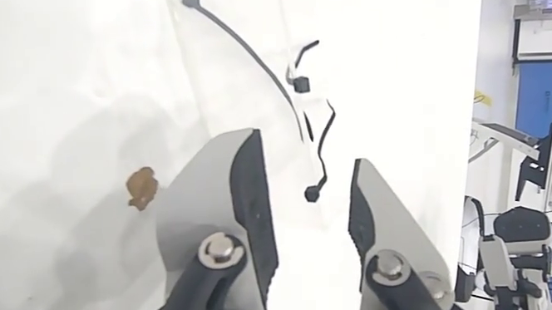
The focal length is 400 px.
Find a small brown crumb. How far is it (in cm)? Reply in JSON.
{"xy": [141, 186], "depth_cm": 13.1}
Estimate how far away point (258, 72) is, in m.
0.177
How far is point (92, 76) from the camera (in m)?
0.113
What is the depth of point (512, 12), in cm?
503.9
